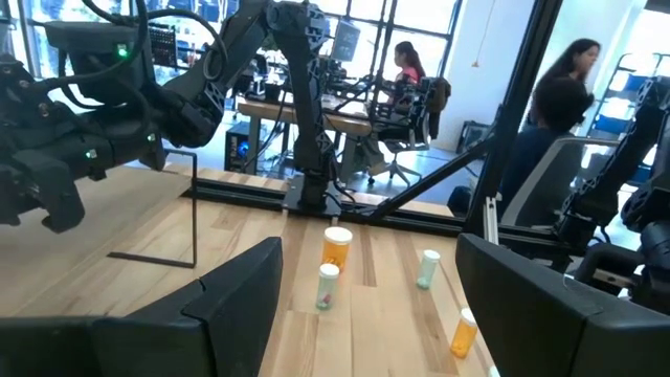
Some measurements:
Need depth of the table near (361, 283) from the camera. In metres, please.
0.550
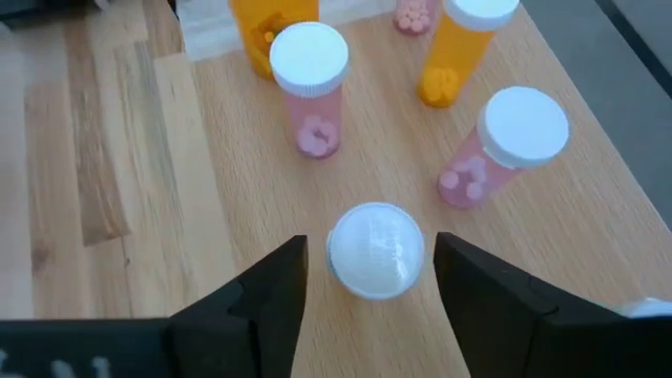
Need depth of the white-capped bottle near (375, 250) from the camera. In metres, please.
0.091
